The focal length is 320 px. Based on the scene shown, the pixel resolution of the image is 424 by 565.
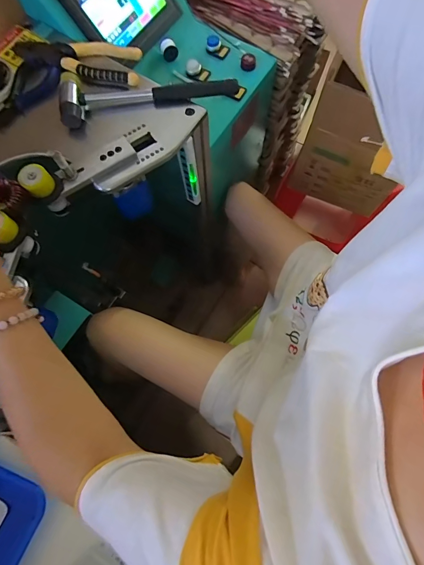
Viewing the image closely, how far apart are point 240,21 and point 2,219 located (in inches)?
25.08

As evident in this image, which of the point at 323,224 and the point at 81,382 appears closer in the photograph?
the point at 81,382

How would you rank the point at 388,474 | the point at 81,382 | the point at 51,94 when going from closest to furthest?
the point at 388,474
the point at 81,382
the point at 51,94

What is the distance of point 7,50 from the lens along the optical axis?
0.533 metres

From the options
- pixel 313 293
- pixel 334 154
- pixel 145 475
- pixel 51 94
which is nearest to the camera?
pixel 145 475

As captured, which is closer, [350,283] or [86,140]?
[350,283]

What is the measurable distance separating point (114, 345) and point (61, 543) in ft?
0.953

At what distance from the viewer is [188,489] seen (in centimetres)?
23.6

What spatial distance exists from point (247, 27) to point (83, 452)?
818mm

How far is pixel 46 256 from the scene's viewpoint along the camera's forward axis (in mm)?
950

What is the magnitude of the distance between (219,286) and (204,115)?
0.769 m

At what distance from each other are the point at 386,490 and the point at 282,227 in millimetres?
631

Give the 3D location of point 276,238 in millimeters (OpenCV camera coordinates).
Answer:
(152, -104, 751)

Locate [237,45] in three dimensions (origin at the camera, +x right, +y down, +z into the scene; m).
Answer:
(0.052, -0.470, 0.646)

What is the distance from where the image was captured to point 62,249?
97.6cm

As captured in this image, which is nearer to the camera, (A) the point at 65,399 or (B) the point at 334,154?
(A) the point at 65,399

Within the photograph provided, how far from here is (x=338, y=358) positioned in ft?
0.831

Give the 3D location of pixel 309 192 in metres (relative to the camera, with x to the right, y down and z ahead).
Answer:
(0.242, -0.221, 0.792)

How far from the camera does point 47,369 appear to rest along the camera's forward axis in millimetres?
288

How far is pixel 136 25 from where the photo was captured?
1.973 feet

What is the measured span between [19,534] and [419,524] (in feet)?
1.656

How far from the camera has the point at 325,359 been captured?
26.2 centimetres

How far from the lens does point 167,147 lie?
1.565 ft
